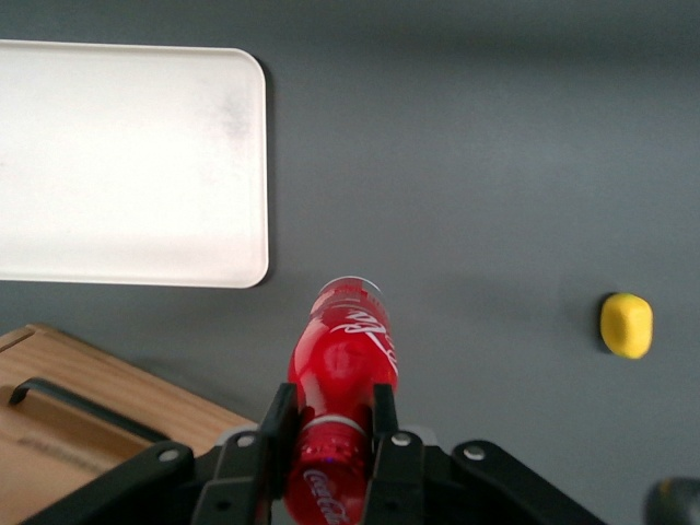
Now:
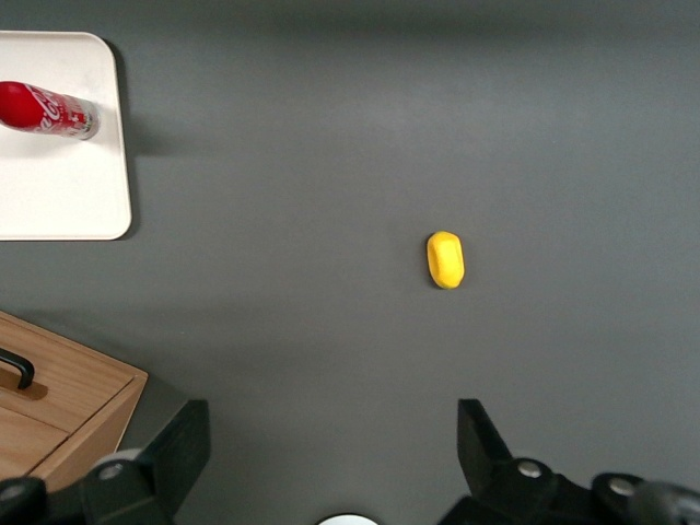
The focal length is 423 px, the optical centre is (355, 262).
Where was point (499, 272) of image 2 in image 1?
[677, 338]
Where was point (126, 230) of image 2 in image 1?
[261, 279]
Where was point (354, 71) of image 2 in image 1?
[546, 104]
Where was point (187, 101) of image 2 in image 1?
[345, 131]
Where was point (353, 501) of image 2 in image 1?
out of view
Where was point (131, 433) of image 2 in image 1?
hidden
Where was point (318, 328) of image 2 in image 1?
[465, 390]
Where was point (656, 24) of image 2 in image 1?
out of view
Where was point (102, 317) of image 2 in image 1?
[224, 369]
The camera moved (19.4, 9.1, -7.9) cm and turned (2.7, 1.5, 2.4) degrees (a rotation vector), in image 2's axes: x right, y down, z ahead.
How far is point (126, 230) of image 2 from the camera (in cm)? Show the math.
Same point in image 1: (261, 279)
Lens distortion: small
Without the rotation = (261, 279) rotated by (-2.7, -1.5, -2.4) degrees = (250, 303)
Disparity in x = 250 - 126 = 124 px
Pixels from centre = 250 - 355 = -105 px
Depth = (focal length * move right - pixels from centre * move ahead) / disparity = (423 * 19.4 - (-105) * (-7.9)) / 124 = (8206.2 - 829.5) / 124 = 7376.7 / 124 = 59.5 cm
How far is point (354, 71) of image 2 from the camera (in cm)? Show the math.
Same point in image 1: (546, 104)
Lens distortion: small
Without the rotation = (546, 104) rotated by (-2.7, -1.5, -2.4) degrees = (524, 121)
Disparity in x = 524 - 354 = 170 px
Pixels from centre = 524 - 355 = 169 px
Depth = (focal length * move right - pixels from centre * move ahead) / disparity = (423 * 19.4 - 169 * (-7.9)) / 170 = (8206.2 - (-1335.1)) / 170 = 9541.3 / 170 = 56.1 cm
